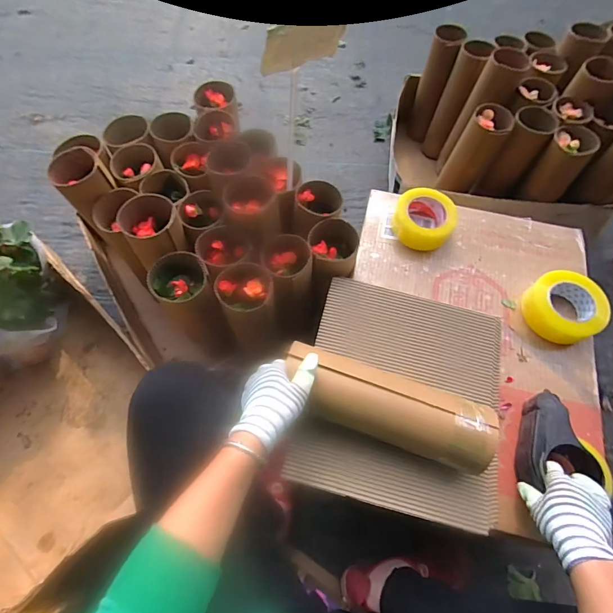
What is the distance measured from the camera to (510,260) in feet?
2.50

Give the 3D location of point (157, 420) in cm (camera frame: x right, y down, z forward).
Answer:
(-20.6, 15.8, 50.9)

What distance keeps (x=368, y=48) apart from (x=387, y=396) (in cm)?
155.1

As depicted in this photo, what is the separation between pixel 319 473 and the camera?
58.2 cm

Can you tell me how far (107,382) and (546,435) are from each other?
0.92 metres

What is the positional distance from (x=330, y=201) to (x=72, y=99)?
3.778 feet

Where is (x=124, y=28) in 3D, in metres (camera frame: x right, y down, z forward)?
(-0.716, -1.092, 1.451)

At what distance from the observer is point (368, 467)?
0.59 m

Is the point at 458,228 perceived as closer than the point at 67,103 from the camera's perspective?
Yes

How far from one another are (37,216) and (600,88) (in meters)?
1.53

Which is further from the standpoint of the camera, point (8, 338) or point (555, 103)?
point (555, 103)

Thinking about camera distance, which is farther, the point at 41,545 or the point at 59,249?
the point at 59,249

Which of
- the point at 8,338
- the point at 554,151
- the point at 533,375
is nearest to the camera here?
the point at 533,375

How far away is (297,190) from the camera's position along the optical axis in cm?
73.7

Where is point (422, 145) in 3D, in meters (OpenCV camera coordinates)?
(0.390, -0.539, 1.238)

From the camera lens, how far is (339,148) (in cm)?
123.1

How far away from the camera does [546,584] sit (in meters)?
0.73

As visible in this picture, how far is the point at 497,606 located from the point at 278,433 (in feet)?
1.83

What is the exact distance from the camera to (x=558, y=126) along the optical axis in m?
0.84

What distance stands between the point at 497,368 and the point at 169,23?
172.8 cm

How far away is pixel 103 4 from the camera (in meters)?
1.55

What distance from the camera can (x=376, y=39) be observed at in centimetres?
152.5

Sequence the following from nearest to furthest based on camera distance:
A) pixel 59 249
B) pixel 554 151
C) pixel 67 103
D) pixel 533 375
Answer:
pixel 533 375
pixel 554 151
pixel 59 249
pixel 67 103
